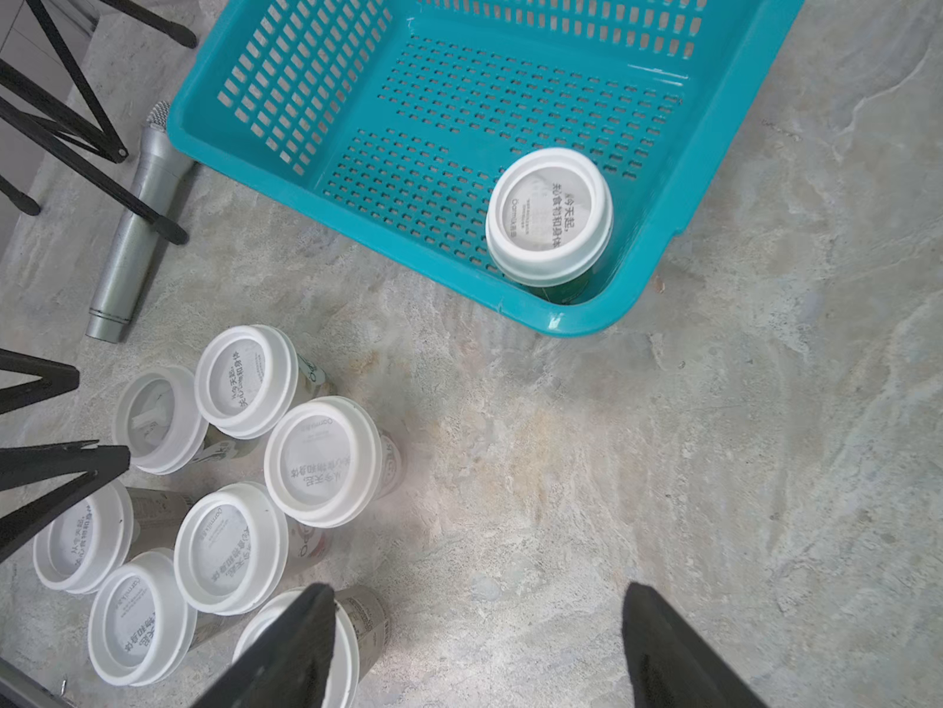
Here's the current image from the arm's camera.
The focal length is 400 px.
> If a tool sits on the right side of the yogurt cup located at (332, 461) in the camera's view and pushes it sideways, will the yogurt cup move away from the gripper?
yes
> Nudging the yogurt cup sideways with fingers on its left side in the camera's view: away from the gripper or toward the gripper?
toward the gripper
